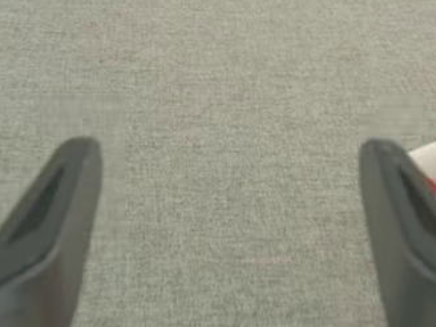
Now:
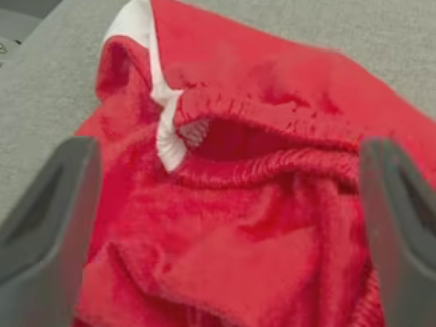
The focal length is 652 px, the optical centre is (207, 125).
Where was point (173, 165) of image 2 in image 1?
out of view
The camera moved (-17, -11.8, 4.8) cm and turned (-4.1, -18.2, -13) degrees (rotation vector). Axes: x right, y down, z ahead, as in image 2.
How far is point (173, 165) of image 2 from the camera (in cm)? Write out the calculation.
Same point in image 1: out of view, so can't triangulate
Estimated depth ~ 22.7 cm
